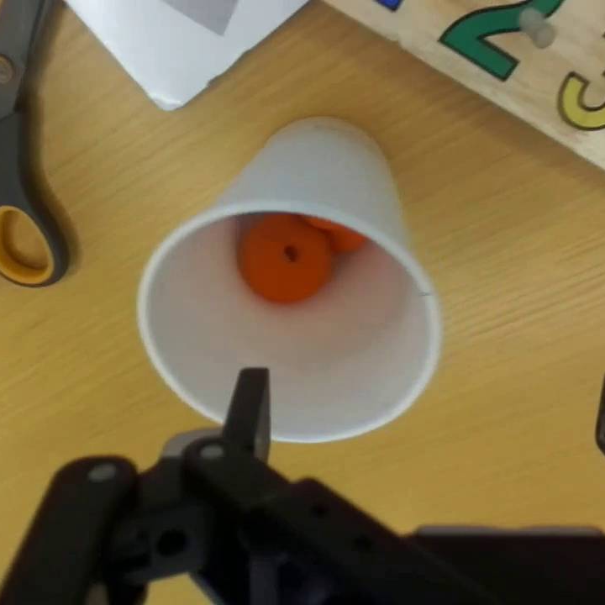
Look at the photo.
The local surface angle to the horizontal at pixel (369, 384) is 85 degrees.
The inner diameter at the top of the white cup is 3.1 inches.
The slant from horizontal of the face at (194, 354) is 80 degrees.
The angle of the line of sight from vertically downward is 37 degrees.
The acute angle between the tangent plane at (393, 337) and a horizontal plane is 84 degrees.
